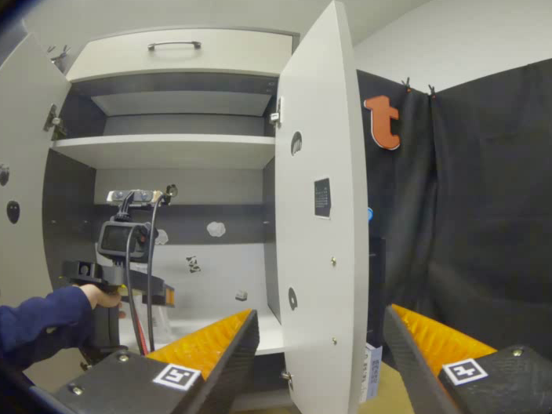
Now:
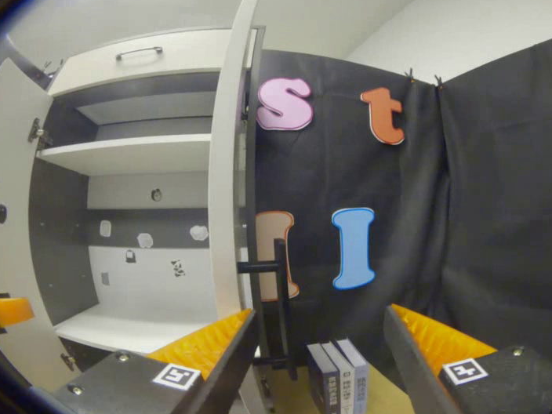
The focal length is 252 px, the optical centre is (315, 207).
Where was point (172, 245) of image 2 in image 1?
[187, 242]
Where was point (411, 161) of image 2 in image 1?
[405, 165]
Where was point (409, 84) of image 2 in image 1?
[406, 92]
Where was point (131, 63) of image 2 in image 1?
[165, 55]
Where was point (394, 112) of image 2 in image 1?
[392, 119]
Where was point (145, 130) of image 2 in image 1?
[160, 124]
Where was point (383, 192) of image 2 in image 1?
[379, 193]
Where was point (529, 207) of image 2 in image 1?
[509, 210]
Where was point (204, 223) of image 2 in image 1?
[221, 220]
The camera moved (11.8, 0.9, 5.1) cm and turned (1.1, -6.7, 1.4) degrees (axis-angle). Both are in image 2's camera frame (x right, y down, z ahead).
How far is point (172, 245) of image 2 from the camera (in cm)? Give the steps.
Same point in image 1: (187, 242)
Lens distortion: too large to triangulate
Estimated depth ≈ 58.7 cm
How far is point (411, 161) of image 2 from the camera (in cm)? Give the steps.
Same point in image 1: (405, 165)
Lens distortion: too large to triangulate
Estimated depth ≈ 88.4 cm
